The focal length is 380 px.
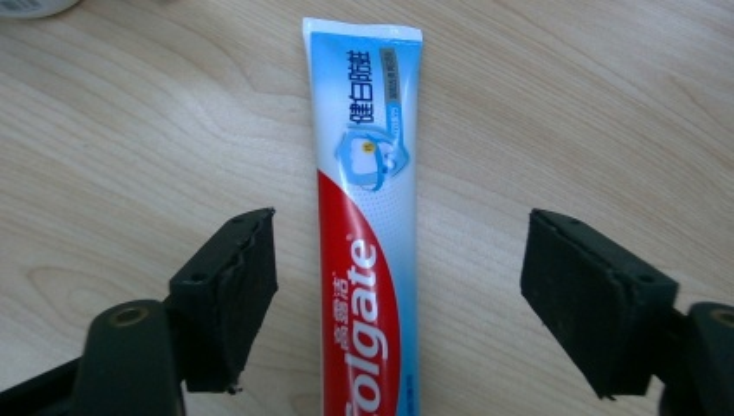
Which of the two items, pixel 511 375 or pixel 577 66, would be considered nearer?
pixel 511 375

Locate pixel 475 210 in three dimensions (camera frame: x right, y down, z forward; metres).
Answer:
(0.053, 0.001, 0.182)

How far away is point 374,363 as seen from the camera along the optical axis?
0.455ft

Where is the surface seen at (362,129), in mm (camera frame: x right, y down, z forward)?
(-1, -34, 161)

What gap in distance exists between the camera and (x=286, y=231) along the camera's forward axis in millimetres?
174

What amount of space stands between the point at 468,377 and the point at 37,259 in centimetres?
19.8

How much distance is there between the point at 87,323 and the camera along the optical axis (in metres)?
0.161

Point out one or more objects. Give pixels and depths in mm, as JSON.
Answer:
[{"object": "toothpaste", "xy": [367, 215], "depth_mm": 149}]

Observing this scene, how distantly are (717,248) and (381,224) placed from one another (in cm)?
17.6

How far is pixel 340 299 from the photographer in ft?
0.469

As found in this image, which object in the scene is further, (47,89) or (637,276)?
(47,89)

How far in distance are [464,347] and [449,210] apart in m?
0.064

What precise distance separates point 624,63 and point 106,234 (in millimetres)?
271

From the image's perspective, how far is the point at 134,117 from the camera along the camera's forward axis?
176 millimetres

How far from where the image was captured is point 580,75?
19.6 centimetres

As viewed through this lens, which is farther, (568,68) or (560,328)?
(568,68)

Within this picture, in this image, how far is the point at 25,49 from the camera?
0.579 feet

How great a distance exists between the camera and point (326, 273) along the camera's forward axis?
0.148 m
